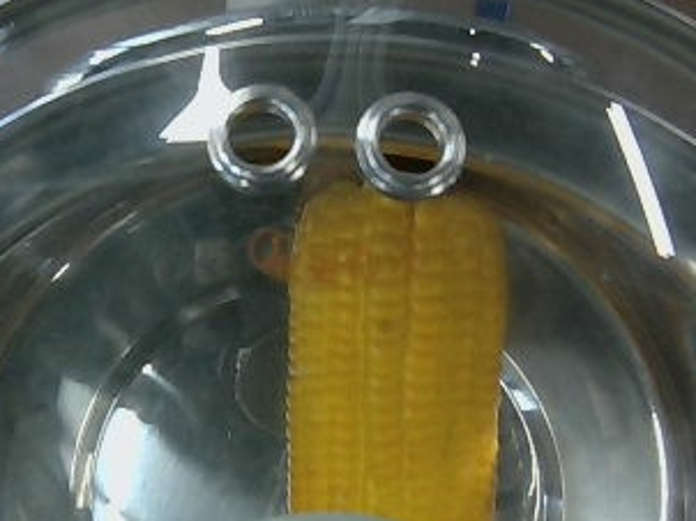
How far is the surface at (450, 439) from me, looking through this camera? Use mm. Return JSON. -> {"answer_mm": 239}
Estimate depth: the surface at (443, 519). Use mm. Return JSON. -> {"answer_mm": 240}
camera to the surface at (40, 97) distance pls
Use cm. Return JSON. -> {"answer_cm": 18.8}
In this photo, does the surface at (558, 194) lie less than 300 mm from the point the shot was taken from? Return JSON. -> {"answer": true}
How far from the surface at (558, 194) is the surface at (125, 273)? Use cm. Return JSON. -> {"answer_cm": 9.8}
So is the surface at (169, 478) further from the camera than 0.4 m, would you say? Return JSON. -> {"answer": false}
